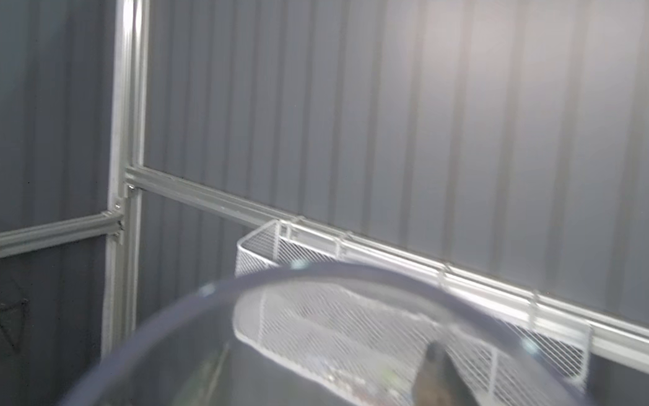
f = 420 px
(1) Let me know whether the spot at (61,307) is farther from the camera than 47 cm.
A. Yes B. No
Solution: A
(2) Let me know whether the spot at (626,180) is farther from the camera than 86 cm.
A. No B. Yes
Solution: A
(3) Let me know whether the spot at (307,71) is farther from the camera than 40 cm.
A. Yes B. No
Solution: A
